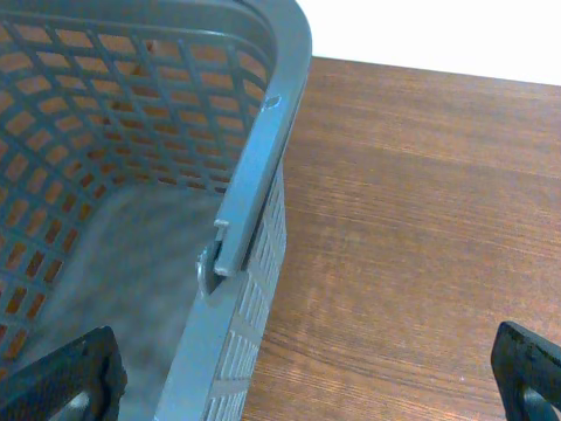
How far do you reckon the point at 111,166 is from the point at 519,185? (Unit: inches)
19.1 inches
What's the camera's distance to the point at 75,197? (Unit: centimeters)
44.2 centimeters
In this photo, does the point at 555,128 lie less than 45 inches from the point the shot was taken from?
yes
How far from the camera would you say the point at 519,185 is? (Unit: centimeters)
43.4 centimeters
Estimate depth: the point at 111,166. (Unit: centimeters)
45.7 centimeters
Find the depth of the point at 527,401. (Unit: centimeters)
7.6 centimeters
